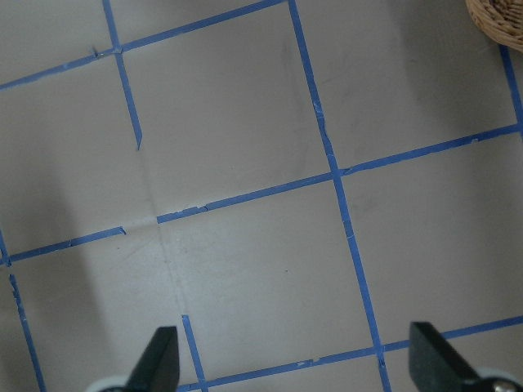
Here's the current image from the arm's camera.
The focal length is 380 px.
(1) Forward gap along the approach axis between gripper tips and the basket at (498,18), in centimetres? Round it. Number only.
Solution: 27
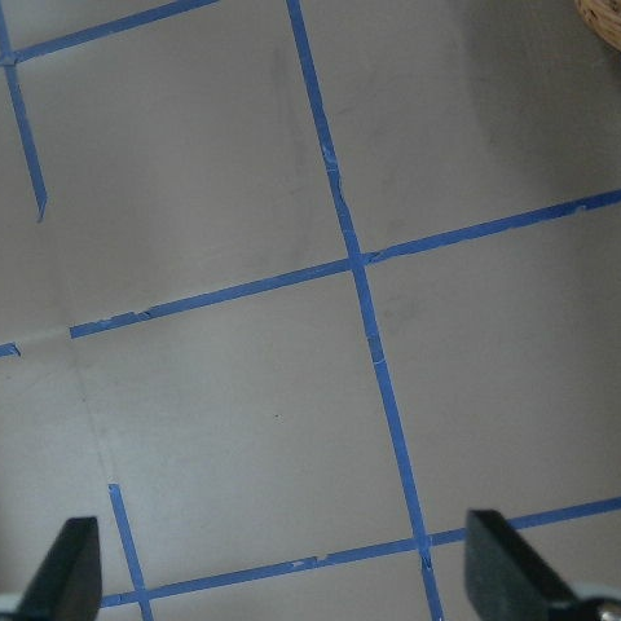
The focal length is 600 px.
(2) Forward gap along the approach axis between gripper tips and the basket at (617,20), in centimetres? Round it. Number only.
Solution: 25
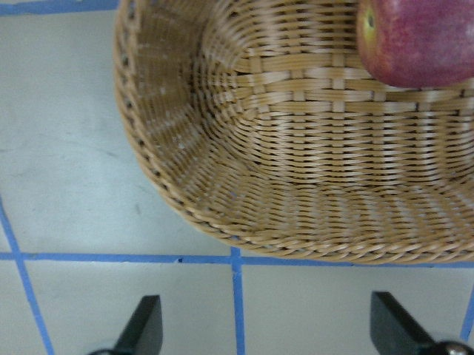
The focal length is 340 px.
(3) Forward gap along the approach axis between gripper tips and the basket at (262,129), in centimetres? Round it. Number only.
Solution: 13
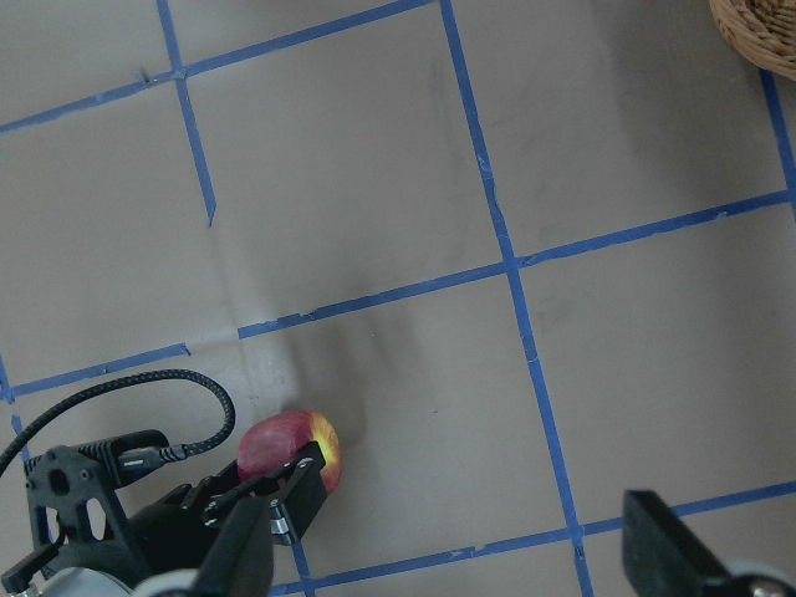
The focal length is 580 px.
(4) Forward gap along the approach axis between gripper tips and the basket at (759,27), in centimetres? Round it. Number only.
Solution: 27
